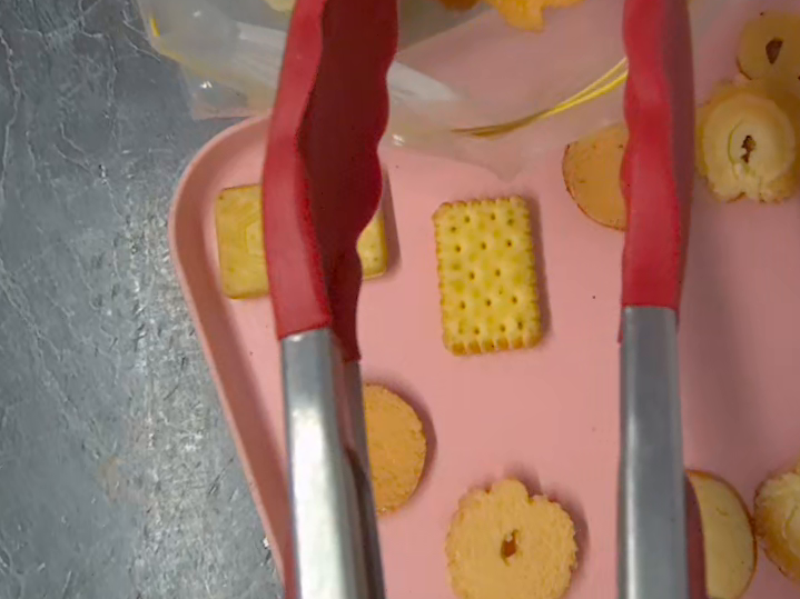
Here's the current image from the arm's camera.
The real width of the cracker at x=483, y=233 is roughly 1.3 inches.
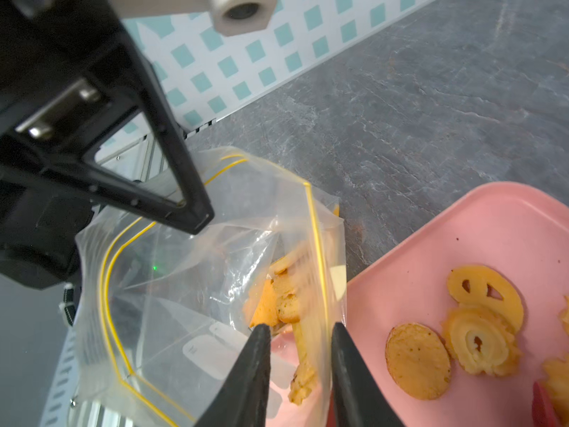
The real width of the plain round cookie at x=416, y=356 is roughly 1.6 inches.
